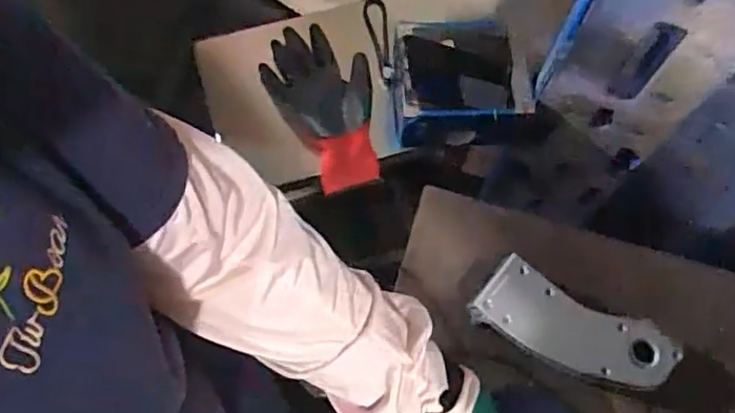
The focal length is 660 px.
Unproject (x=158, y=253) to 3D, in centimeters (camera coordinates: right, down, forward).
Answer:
(-10.1, 2.3, 31.7)

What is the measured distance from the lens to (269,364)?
414 mm

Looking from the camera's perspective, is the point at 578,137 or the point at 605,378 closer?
the point at 605,378

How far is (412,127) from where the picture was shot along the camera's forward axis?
2.655 ft

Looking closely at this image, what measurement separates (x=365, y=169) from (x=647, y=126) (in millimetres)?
312

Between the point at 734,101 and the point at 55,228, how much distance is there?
859 millimetres

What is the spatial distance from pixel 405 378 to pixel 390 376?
0.015 meters

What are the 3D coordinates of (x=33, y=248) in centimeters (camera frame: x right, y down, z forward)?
(-10.8, 1.4, 21.1)

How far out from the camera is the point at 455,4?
2.960ft

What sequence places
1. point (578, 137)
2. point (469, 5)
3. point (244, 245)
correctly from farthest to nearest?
point (469, 5), point (578, 137), point (244, 245)

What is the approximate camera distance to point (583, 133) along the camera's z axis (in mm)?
768

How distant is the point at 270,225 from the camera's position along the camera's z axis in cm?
36.5

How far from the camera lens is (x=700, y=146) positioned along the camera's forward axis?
93.5 centimetres

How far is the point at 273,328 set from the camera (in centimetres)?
37.7

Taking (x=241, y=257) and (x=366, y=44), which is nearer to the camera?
(x=241, y=257)

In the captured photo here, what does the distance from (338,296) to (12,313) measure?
206mm

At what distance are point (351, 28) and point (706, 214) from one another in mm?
612

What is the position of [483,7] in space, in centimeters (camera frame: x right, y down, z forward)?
(15.6, -26.8, 89.6)

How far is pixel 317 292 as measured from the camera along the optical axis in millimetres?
371

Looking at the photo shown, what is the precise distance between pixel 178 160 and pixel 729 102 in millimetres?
778

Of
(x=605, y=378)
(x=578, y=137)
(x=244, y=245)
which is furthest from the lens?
(x=578, y=137)

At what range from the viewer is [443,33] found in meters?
0.782

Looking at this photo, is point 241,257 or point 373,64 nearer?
point 241,257
